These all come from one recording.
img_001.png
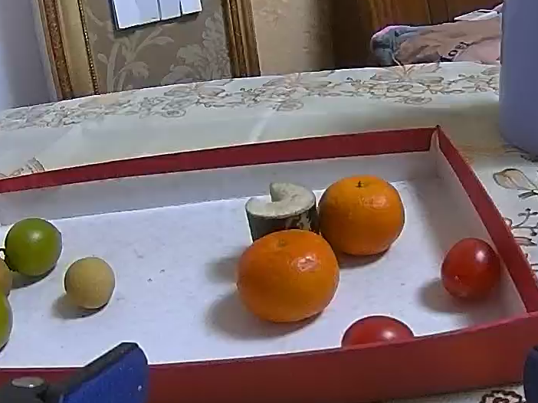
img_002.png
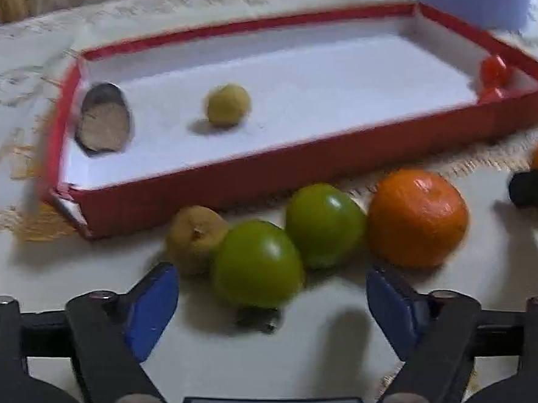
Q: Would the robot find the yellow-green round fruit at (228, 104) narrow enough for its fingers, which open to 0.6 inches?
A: no
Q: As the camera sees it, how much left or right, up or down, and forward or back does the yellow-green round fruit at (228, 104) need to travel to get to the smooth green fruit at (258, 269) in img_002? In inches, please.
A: right by 0.9 inches, down by 2.8 inches and back by 4.8 inches
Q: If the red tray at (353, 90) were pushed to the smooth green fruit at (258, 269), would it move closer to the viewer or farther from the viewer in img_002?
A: closer
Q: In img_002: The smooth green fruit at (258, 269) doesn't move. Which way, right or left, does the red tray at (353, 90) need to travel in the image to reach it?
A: left
